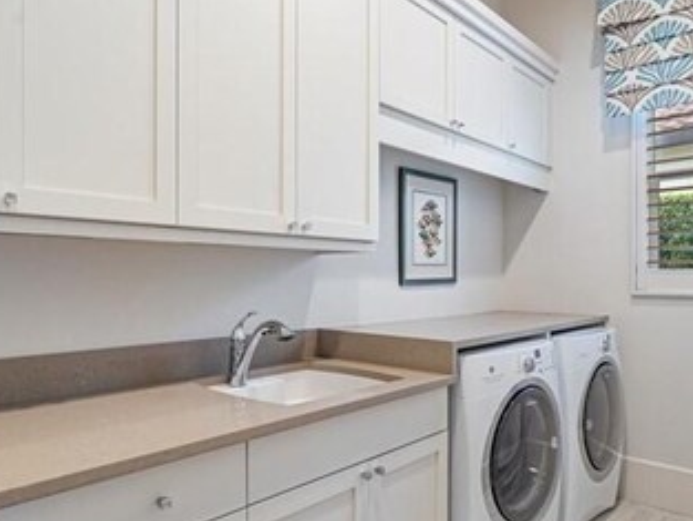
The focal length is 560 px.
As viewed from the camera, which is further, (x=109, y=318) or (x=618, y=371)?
(x=618, y=371)

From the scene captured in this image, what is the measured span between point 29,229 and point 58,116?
247 millimetres

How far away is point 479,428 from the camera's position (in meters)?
1.85

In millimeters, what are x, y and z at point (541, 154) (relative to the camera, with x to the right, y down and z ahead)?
(1083, -584, 3062)

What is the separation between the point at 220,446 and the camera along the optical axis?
3.81 feet

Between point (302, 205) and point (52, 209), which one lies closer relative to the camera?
point (52, 209)

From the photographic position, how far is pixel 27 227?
3.88 ft

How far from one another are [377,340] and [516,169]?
1.36 m

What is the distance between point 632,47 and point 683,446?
2.01 m

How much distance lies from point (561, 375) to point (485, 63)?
1450 millimetres

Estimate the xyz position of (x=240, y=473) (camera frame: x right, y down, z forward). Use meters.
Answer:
(-0.23, 0.46, 1.21)

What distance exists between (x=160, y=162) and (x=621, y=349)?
8.33 feet

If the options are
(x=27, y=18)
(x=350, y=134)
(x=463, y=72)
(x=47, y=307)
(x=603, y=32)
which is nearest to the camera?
(x=27, y=18)

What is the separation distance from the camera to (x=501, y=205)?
11.0 feet

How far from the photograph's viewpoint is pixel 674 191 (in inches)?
109

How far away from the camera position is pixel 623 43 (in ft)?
9.28

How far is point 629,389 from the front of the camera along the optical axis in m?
2.86

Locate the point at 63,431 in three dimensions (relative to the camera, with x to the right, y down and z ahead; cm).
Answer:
(-60, 36, 119)

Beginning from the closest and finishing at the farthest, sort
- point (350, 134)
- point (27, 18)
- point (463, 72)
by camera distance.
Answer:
point (27, 18), point (350, 134), point (463, 72)

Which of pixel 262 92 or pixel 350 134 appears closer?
pixel 262 92

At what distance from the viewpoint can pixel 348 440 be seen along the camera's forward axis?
1465mm

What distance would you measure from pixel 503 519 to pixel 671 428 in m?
1.34

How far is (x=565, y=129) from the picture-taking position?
123 inches
